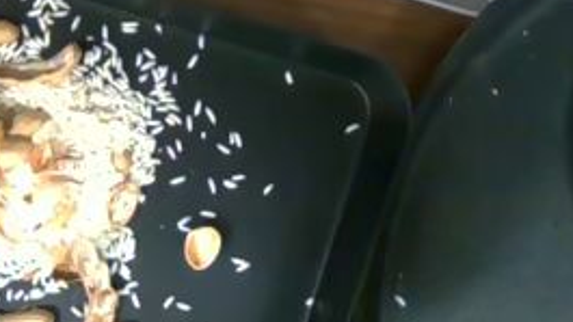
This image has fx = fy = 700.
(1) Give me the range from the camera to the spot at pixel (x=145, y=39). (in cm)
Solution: Roughly 31 cm
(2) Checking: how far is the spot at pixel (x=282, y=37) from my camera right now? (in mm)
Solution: Roughly 301 mm
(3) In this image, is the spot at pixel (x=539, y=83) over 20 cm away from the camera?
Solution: Yes
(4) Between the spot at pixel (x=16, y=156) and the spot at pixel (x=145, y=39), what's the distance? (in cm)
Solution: Roughly 8 cm
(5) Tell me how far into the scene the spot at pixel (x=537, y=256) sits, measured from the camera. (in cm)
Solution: Roughly 32 cm
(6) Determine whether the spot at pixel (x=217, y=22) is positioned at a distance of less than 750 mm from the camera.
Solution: Yes
